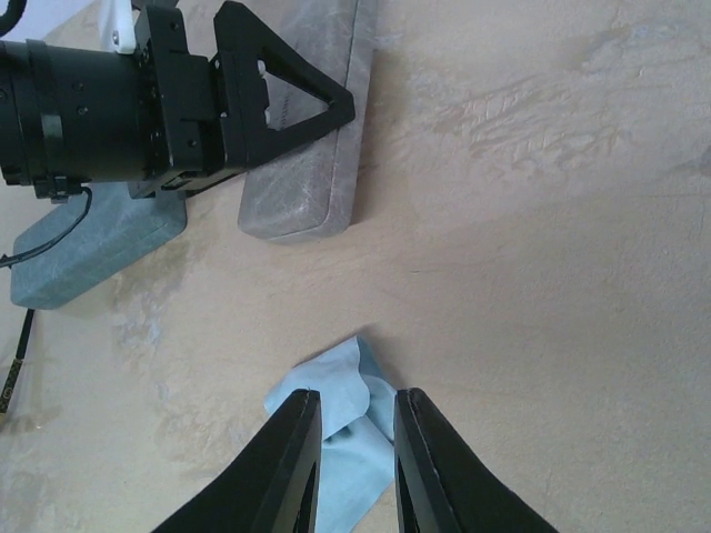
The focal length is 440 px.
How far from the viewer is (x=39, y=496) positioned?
307mm

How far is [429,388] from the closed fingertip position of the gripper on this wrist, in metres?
0.123

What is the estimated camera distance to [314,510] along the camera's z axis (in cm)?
8.9

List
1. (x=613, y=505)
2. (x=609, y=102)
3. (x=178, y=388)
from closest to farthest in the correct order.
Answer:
(x=613, y=505), (x=609, y=102), (x=178, y=388)

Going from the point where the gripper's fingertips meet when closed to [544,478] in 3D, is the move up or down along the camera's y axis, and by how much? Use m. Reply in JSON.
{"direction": "down", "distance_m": 0.055}

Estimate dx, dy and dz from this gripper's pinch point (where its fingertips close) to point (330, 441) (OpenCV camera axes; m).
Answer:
(-0.013, 0.052, 0.114)

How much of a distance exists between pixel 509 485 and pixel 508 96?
195 millimetres

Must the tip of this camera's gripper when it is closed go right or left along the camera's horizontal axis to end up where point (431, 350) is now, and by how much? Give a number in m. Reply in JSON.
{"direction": "right", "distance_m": 0.037}

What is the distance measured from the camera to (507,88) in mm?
240

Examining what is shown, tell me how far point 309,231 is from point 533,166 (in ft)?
0.392

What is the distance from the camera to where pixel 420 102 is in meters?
0.263

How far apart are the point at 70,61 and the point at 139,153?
1.62 inches

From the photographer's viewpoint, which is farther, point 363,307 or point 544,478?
point 363,307

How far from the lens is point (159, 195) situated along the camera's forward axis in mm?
302

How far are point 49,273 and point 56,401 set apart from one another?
98mm

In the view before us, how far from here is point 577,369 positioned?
0.607 ft

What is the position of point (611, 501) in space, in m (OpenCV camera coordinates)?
(0.099, 0.092, 0.167)

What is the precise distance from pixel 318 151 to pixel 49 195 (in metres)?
0.121

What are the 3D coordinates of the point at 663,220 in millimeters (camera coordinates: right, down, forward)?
(134, -19, 187)

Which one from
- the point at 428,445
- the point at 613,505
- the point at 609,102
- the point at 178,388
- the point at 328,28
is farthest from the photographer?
the point at 178,388

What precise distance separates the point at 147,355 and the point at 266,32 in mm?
227

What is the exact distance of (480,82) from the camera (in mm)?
248

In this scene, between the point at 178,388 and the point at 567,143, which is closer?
the point at 567,143

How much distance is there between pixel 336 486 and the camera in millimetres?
211

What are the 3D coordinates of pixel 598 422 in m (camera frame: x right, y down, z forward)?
(0.099, 0.065, 0.176)

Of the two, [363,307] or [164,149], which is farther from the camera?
[363,307]

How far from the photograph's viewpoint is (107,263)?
326mm
